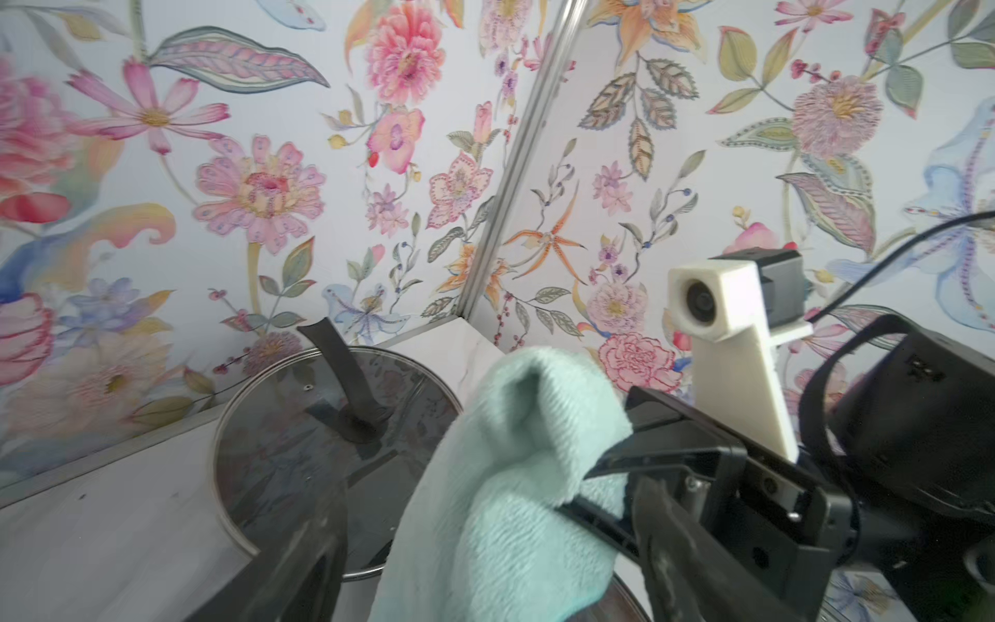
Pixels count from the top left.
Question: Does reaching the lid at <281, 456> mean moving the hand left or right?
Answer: left

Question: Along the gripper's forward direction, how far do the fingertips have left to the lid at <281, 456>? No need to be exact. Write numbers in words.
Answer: two hundred twenty-four millimetres

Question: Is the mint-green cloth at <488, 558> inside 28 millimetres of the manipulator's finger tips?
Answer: no

